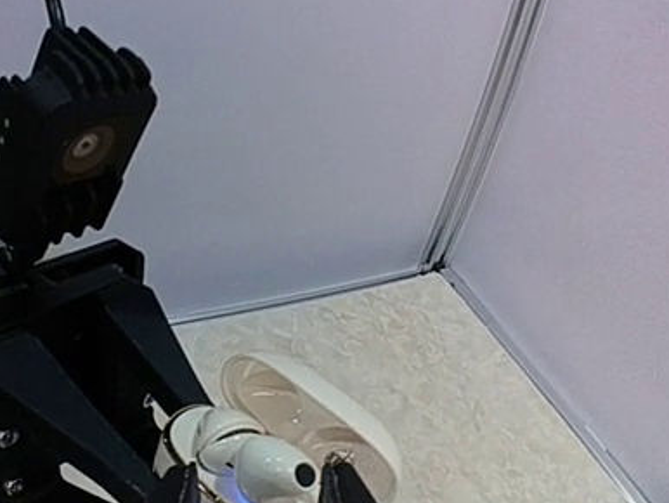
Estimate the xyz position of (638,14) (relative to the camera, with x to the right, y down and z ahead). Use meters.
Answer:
(0.363, -0.260, 0.590)

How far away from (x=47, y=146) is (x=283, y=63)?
0.52 metres

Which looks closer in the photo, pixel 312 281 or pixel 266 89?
pixel 266 89

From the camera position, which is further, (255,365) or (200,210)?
(200,210)

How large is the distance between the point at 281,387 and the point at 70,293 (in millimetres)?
72

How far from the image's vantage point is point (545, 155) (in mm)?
755

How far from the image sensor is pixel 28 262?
0.16 m

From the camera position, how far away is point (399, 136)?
766 mm

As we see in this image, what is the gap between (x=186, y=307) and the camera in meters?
0.77

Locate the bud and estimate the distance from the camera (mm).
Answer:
[276, 470], 118 mm

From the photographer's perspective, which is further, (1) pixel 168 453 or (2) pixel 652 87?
(2) pixel 652 87

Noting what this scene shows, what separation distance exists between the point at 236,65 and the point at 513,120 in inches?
16.19

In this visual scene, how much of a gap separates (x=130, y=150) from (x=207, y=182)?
1.724 feet

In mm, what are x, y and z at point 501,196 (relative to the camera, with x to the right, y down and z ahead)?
(243, -75, 835)

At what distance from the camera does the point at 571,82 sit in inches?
27.41

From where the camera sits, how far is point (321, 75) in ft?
2.11

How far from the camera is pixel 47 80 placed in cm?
11.4

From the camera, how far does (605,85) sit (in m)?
0.65
